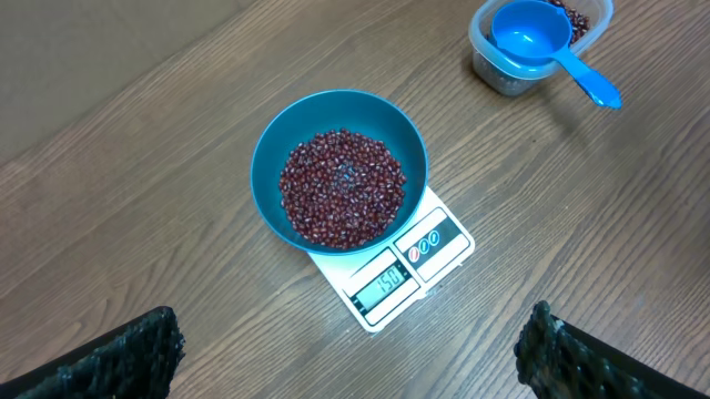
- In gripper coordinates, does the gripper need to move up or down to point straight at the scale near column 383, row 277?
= down
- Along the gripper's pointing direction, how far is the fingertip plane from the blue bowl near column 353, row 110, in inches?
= 12.5
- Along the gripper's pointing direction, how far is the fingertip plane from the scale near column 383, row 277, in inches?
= 9.5
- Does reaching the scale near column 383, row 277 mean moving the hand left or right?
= right
